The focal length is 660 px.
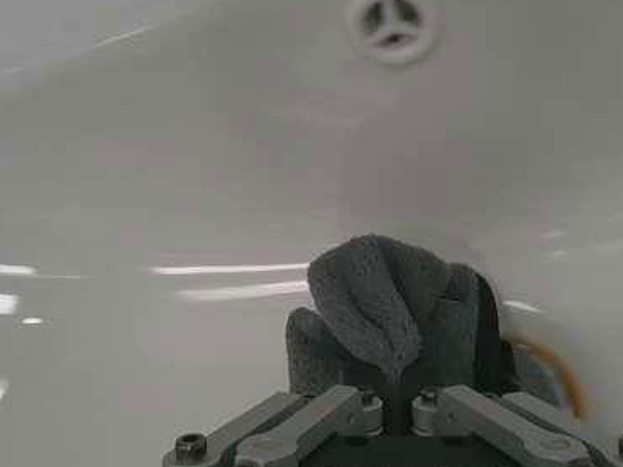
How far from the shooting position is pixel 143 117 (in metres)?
0.258

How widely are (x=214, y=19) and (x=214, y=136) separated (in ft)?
0.152

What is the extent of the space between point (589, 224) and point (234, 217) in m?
0.139

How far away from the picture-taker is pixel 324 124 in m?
0.240

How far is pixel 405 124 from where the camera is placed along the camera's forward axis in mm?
232

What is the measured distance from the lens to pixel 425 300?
211mm

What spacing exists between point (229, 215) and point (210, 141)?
0.034 m

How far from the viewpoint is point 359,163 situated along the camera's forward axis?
0.808ft

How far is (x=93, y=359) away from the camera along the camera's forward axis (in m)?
0.307

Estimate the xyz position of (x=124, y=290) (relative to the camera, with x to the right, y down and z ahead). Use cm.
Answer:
(-8.4, 2.6, 30.6)

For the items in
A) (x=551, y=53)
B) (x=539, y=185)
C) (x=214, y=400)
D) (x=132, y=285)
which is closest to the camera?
(x=551, y=53)

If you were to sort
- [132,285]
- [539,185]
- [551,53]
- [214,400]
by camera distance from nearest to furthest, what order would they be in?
[551,53] → [539,185] → [214,400] → [132,285]

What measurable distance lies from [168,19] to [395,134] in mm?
89

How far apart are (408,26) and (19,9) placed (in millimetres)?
175

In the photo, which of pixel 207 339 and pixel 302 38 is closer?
pixel 302 38

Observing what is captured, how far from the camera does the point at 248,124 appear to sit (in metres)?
0.249

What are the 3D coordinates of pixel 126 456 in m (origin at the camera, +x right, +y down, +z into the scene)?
(-0.078, 0.094, 0.284)

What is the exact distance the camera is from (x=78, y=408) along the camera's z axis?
11.91 inches

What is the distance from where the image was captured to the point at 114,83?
252 mm

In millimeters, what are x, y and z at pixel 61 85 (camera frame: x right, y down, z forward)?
(-95, -57, 257)

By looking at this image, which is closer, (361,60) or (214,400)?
(361,60)

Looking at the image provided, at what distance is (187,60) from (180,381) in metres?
0.134
